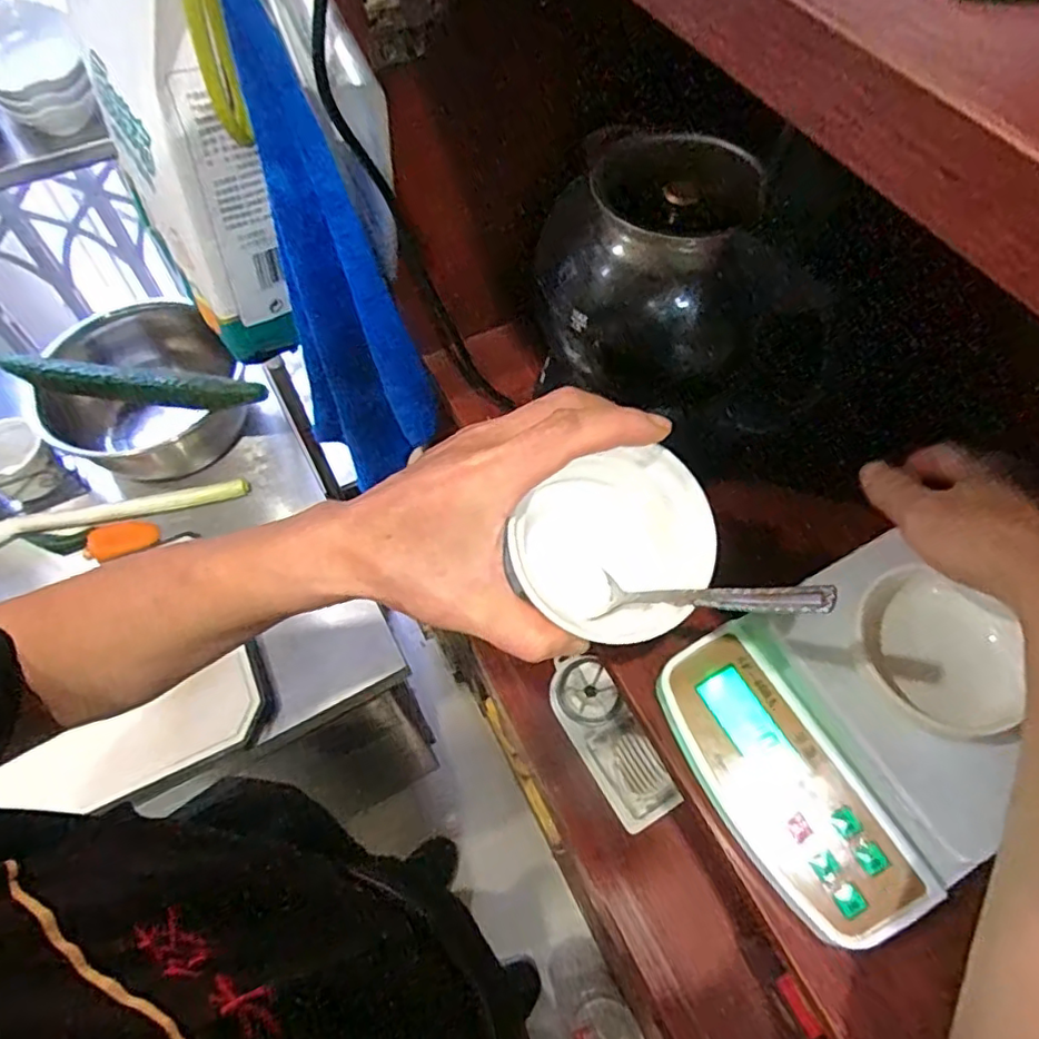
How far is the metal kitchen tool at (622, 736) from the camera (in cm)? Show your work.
Opposite edges: (560, 661), (657, 821)
Real size parallel to the image plane ≈ 19.5 cm
Apparent size = sqrt((657 - 560)^2 + (821 - 661)^2) = 187 px
Focal length ≈ 660 px
Distance = focal length * real size / apparent size = 660 * 19.5 / 187 = 68.8 cm
